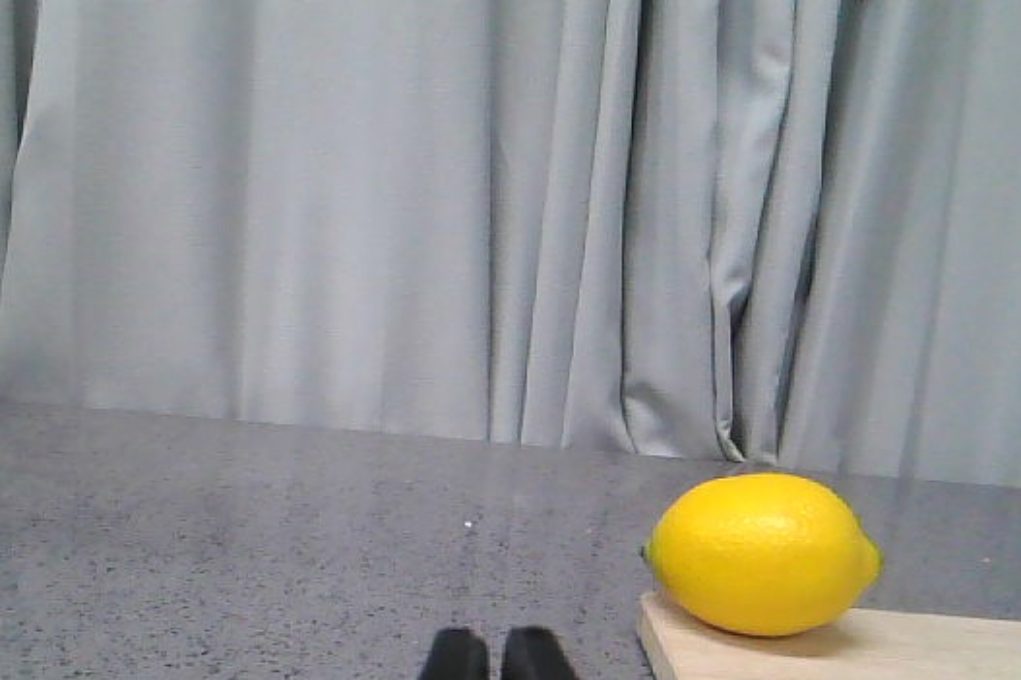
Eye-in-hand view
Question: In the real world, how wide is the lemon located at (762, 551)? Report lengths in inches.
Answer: Roughly 2.9 in.

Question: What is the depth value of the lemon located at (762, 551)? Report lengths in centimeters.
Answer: Looks like 37.2 cm.

